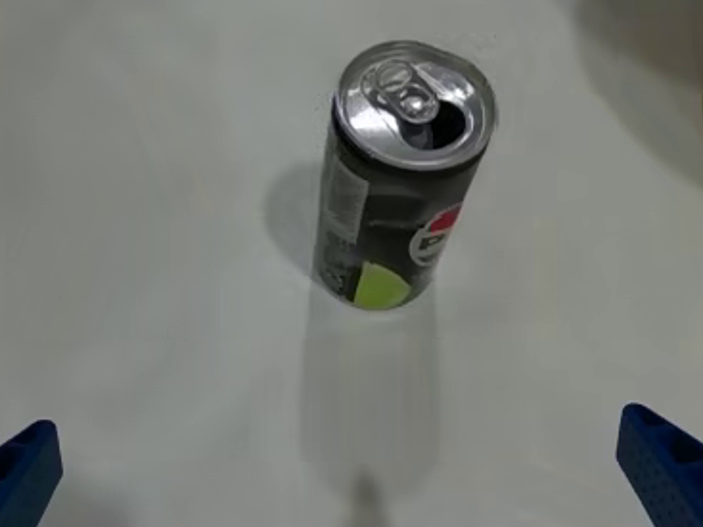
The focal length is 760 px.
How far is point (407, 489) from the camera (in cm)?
26.9
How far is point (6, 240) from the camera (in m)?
0.303
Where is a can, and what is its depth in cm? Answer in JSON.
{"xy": [401, 142], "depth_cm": 22.7}
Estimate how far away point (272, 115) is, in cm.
35.3
